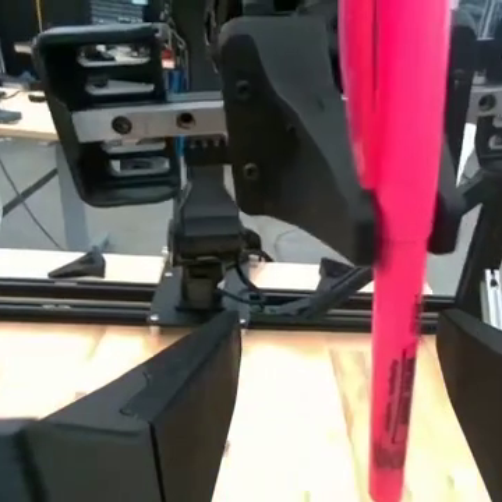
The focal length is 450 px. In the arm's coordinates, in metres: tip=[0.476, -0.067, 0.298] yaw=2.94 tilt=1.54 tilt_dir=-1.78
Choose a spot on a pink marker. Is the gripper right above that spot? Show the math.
Pink marker: pixel (392, 29)
Spot straight below the gripper: (343, 333)
Error right in the picture: about -0.003 m
Error up in the picture: about -0.010 m (as if seen from straight overhead; perspective puts the point's pixel above the landing spot)
Picture right, in the arm's axes = (cos(yaw), sin(yaw)) = (cos(2.94), sin(2.94)) = (-0.980, 0.200)
Picture up, in the arm's axes = (-sin(yaw), cos(yaw)) = (-0.200, -0.980)
Move = error right * picture right + error up * picture up = -0.003 * (-0.980, 0.200) + (-0.010) * (-0.200, -0.980) = (0.005, 0.009) m
Target = tip + move = (0.476, -0.067) + (0.005, 0.009) = (0.481, -0.058) m
Distance to move = sqrt(0.005^2 + 0.009^2) = 0.010 m
Lined up (within 0.02 m)? 0.010 < 0.02, so yes
